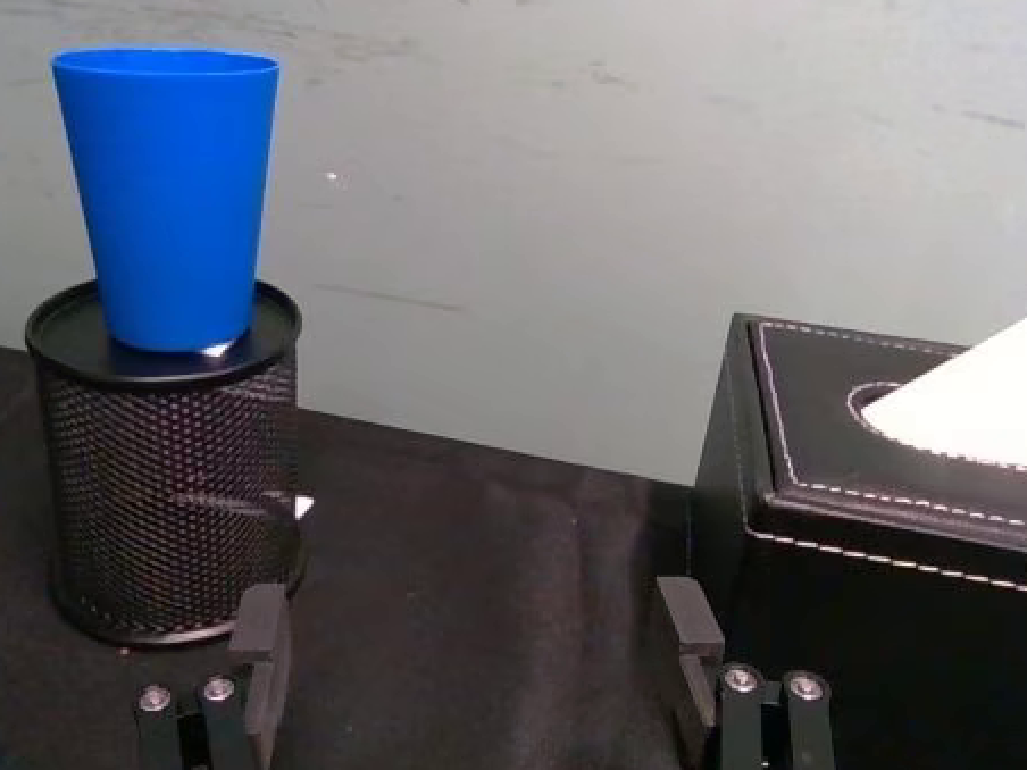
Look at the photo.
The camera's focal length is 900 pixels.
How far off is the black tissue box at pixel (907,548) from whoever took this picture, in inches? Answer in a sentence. In camera coordinates, the black tissue box at pixel (907,548) has a depth of 8in.
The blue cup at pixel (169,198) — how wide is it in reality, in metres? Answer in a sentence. The blue cup at pixel (169,198) is roughly 0.05m across.
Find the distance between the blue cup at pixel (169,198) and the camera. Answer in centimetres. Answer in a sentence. The blue cup at pixel (169,198) sits 24cm from the camera.
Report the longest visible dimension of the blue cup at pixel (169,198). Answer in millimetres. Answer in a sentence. The object referred to as the blue cup at pixel (169,198) is roughly 94mm long.
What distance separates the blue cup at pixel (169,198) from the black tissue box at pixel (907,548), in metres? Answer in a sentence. The direct distance between the blue cup at pixel (169,198) and the black tissue box at pixel (907,548) works out to 0.21m.
